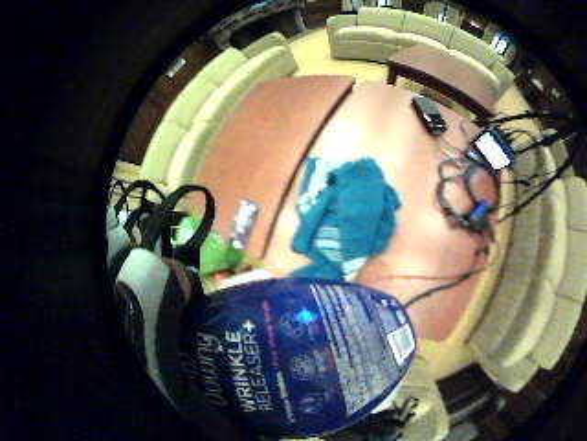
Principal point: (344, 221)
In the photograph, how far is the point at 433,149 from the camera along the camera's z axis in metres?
0.345

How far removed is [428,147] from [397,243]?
283mm

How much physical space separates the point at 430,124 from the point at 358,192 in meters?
0.328

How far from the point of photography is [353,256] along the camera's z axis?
301 millimetres

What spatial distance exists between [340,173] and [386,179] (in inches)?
5.13

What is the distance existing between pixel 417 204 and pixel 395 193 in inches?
2.85

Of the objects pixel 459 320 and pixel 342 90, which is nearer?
pixel 459 320

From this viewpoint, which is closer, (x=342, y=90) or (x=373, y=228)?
(x=373, y=228)

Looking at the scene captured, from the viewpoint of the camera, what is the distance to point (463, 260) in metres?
0.300

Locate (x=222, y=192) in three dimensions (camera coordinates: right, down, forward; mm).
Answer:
(-465, -116, 443)

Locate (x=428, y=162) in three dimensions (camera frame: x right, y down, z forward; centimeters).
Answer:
(22.6, -16.1, 34.5)

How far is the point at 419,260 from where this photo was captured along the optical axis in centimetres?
32.3

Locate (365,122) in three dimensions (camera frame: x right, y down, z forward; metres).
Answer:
(0.065, -0.304, 0.388)

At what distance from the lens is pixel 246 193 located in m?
0.415

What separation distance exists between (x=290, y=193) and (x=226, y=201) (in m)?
0.280

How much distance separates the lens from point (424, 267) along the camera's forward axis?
0.319 metres

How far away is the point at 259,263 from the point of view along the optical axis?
0.389 meters

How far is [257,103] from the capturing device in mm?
483

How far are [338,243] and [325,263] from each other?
0.057 metres

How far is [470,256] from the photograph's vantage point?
0.973 ft

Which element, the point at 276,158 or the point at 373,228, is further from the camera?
the point at 276,158
